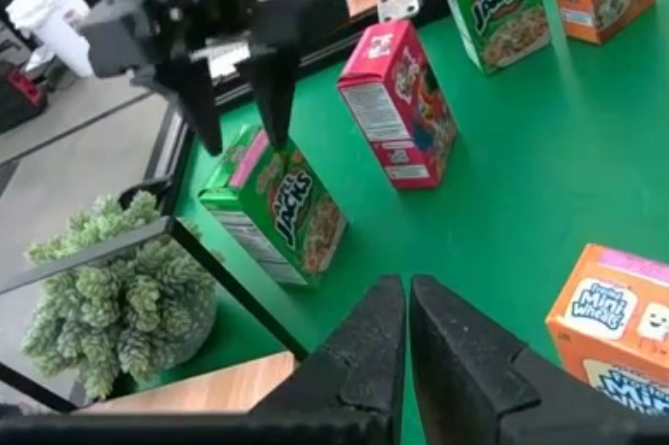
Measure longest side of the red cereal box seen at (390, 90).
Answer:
0.134 m
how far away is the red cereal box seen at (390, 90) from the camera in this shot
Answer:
0.405 m
